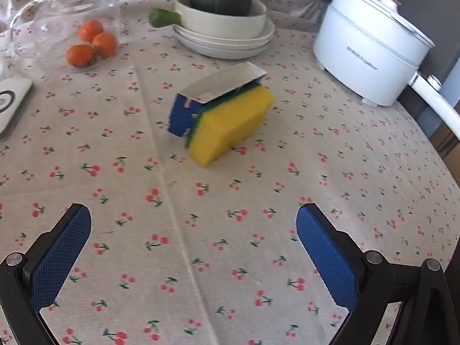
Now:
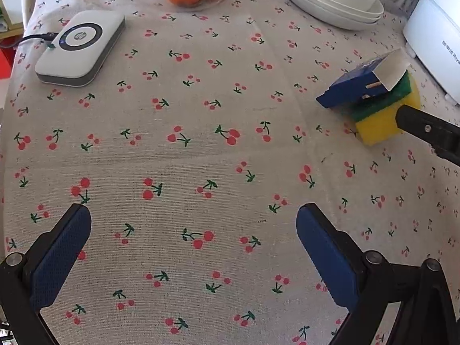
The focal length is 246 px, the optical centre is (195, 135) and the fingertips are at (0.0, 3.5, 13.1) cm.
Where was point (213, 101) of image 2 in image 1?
[84, 145]
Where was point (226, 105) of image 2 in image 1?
[94, 147]
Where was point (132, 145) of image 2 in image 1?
[27, 181]
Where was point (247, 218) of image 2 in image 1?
[99, 230]
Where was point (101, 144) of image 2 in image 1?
[10, 180]
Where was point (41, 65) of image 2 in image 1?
out of view
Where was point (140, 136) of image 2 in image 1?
[33, 174]
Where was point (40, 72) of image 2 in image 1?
out of view
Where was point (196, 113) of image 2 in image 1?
[71, 156]
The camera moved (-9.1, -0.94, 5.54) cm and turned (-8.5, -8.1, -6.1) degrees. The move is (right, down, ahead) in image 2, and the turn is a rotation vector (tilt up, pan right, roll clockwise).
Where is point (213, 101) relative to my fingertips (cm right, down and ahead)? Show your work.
Match in image 1: (84, 145)
Lens distortion: too large to triangulate
Depth by eye ≈ 18.8 cm
Right of the camera = (x − centre x) × depth / focal length = (213 − 195) × 18.8 / 246 = 1.4 cm
Down from the camera = (y − centre y) × depth / focal length = (101 − 135) × 18.8 / 246 = -2.6 cm
Offset = (right, down, depth) − fingertips = (1.4, -2.6, 18.8) − (0.0, 3.5, 13.1) = (1.4, -6.1, 5.7) cm
If I closed now, would that point be between the fingertips? no
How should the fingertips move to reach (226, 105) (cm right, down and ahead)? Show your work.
Match in image 1: (94, 147)
Lens distortion: too large to triangulate
Depth by eye ≈ 18.7 cm
Right of the camera = (x − centre x) × depth / focal length = (226 − 195) × 18.7 / 246 = 2.4 cm
Down from the camera = (y − centre y) × depth / focal length = (105 − 135) × 18.7 / 246 = -2.3 cm
Offset = (right, down, depth) − fingertips = (2.4, -2.3, 18.7) − (0.0, 3.5, 13.1) = (2.4, -5.8, 5.6) cm
If I closed now, would that point be between the fingertips? no
